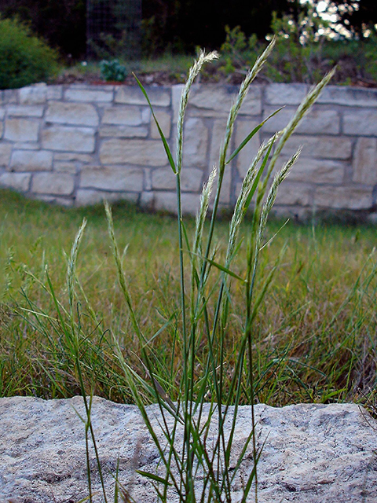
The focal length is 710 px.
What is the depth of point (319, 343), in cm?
230.9
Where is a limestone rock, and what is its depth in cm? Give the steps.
Position in the image: (71, 113)
Endpoints: (46, 111), (97, 115)
Span in the image = sqrt((97 - 46)^2 + (115 - 111)^2) = 51 px
Real span ≈ 30.6 cm
Distance = focal length * real span / span in the image = 710 * 30.6 / 51 = 426.0 cm
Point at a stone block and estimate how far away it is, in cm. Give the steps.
Position in the image: (307, 123)
Endpoints: (263, 117), (339, 122)
Span in the image = sqrt((339 - 263)^2 + (122 - 117)^2) = 76 px
Real span ≈ 43.6 cm
Distance = focal length * real span / span in the image = 710 * 43.6 / 76 = 407.3 cm
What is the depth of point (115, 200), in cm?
422.3
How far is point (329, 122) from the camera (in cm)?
405.0
